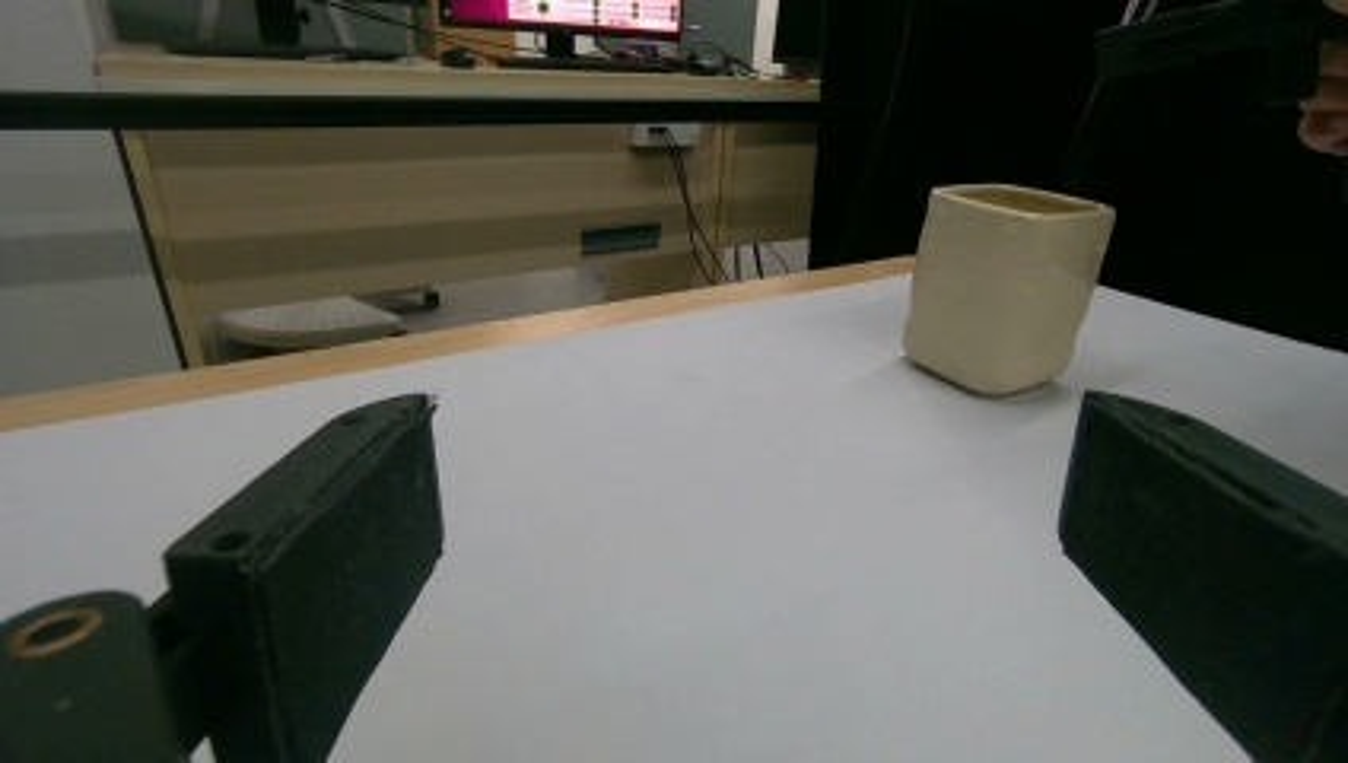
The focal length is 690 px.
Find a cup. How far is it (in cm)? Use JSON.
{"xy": [1012, 243], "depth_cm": 36.1}
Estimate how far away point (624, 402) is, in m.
0.378
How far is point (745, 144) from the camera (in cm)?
167.1
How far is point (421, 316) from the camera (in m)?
2.107
